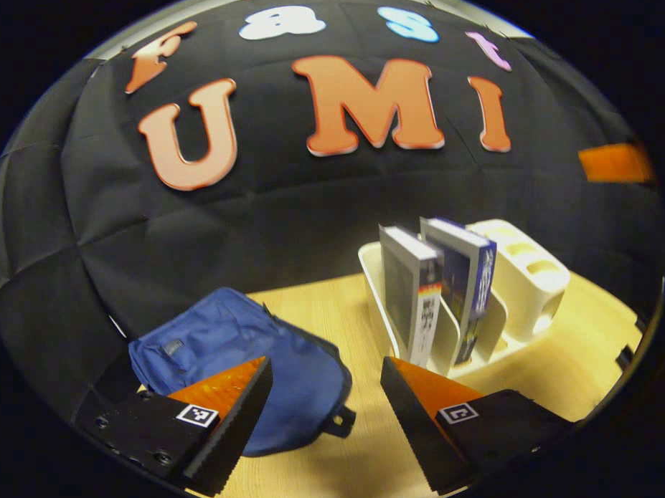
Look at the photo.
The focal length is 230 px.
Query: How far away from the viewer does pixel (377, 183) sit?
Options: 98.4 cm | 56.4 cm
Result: 56.4 cm
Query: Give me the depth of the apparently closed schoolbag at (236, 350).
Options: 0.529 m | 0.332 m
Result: 0.332 m
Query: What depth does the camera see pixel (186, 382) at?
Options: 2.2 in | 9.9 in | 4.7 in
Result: 9.9 in
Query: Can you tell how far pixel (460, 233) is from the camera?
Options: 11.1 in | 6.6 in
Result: 11.1 in
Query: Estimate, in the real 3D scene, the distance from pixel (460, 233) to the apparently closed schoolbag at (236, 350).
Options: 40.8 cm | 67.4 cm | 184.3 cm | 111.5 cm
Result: 40.8 cm
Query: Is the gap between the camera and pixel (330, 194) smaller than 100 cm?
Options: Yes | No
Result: Yes
